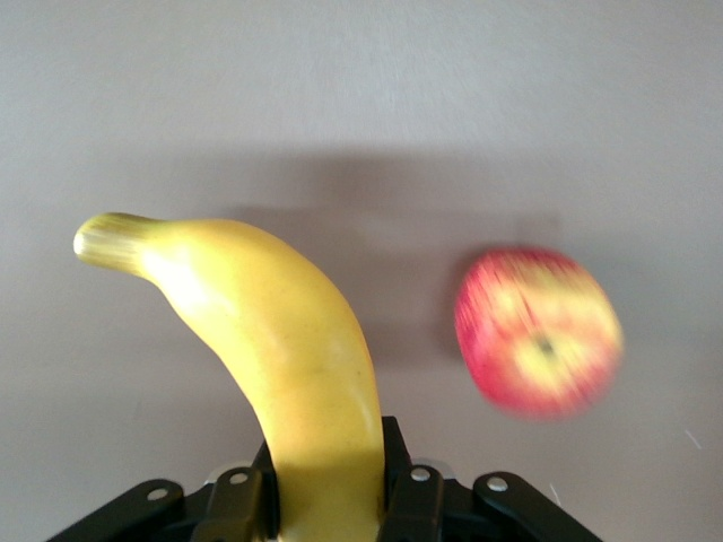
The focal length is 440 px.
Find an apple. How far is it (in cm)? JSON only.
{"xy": [538, 330], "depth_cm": 18.0}
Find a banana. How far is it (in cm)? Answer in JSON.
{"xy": [257, 302], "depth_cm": 12.0}
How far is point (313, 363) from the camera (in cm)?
12.2
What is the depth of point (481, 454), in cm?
26.6
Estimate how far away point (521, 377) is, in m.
0.184
